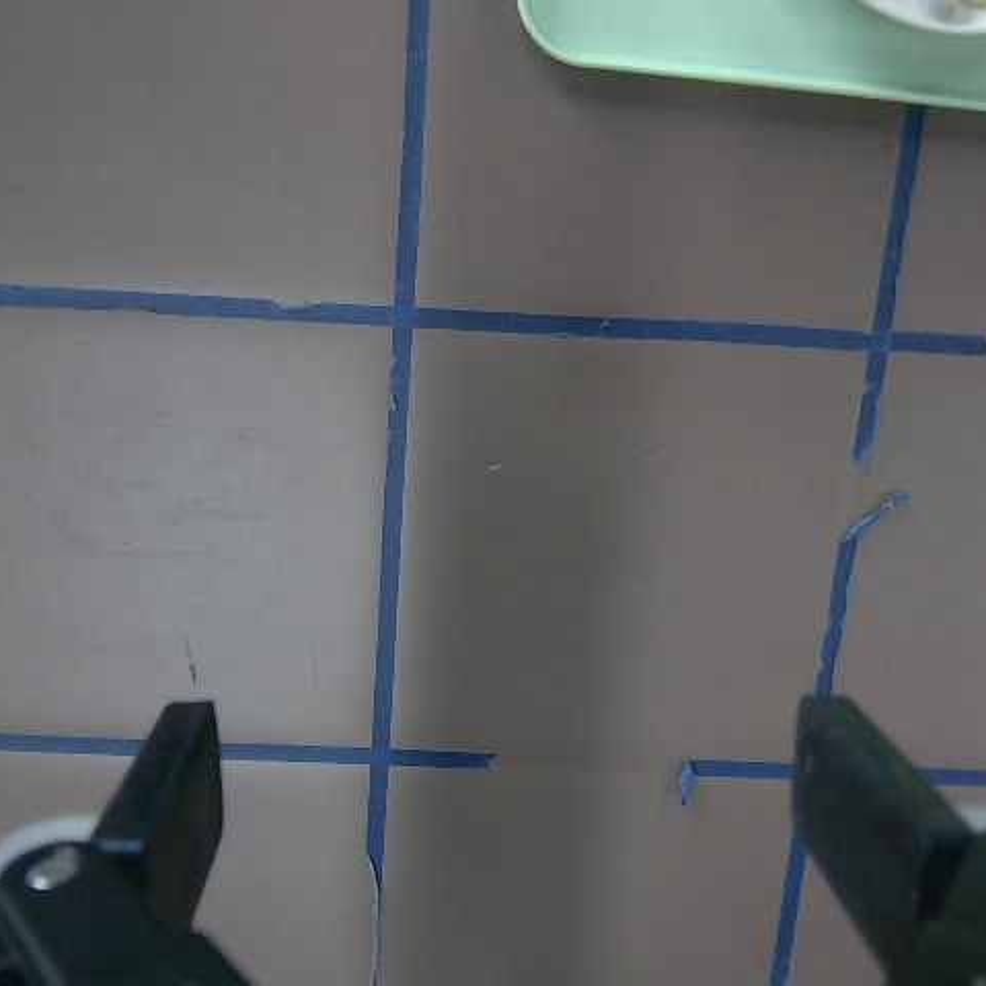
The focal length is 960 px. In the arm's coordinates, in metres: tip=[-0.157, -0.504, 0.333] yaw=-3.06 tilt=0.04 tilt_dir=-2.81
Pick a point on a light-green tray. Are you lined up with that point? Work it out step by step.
Light-green tray: at (818, 46)
Going straight down, the gripper lands at: (445, 439)
Error right in the image ≈ 0.177 m
Error up in the image ≈ 0.183 m
Image right, in the arm's axes = (cos(yaw), sin(yaw)) = (cos(-3.06), sin(-3.06)) = (-0.997, -0.082)
Image up, in the arm's axes = (-sin(yaw), cos(yaw)) = (0.082, -0.997)
Move = error right × image right + error up × image up = 0.177 × (-0.997, -0.082) + 0.183 × (0.082, -0.997) = (-0.161, -0.197) m
New position = tip + move = (-0.157, -0.504) + (-0.161, -0.197) = (-0.318, -0.701) m
Length of the move = √((-0.161)² + (-0.197)²) = 0.254 m
Lined up (within 0.02 m)? 0.254 ≥ 0.02, so no
